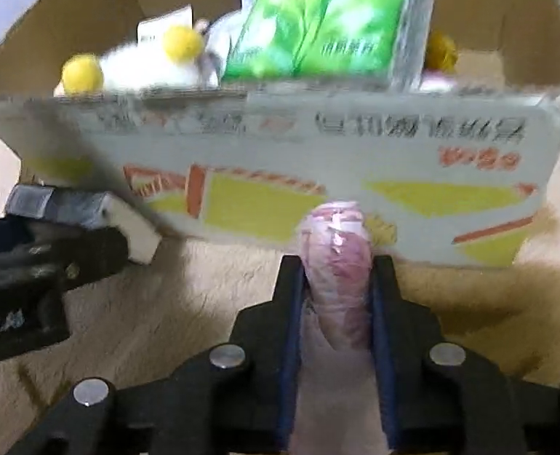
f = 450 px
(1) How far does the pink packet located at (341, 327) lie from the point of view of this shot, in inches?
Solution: ~4.1 in
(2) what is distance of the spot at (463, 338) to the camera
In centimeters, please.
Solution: ~17.1 cm
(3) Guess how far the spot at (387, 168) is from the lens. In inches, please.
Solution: ~5.2 in
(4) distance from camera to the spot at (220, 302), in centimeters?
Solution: ~21.0 cm
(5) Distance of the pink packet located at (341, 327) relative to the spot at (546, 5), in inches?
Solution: ~4.9 in
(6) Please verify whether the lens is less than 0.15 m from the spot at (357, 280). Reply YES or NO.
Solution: YES
